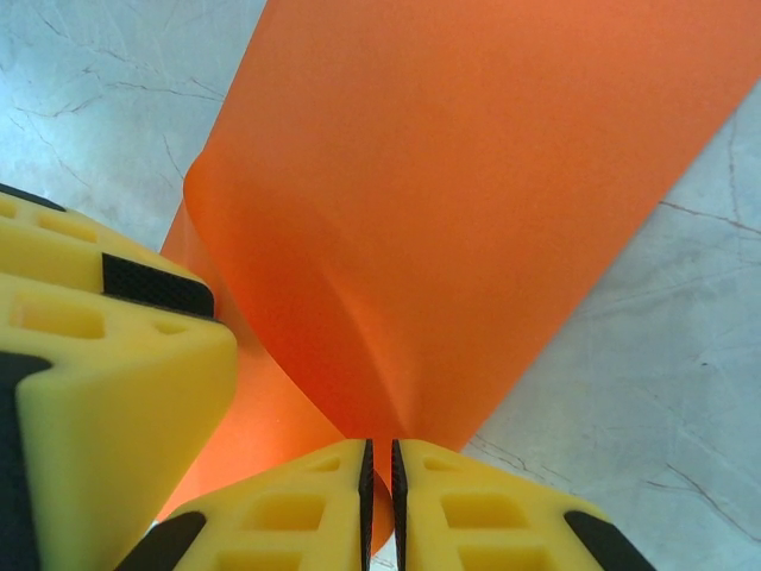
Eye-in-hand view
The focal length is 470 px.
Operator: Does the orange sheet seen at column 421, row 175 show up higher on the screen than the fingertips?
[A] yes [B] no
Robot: [A] yes
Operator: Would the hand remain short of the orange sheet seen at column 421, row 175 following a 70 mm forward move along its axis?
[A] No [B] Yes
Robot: [A] No
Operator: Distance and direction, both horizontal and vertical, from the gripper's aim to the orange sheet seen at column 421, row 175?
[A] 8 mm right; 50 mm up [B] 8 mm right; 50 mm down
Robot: [A] 8 mm right; 50 mm up
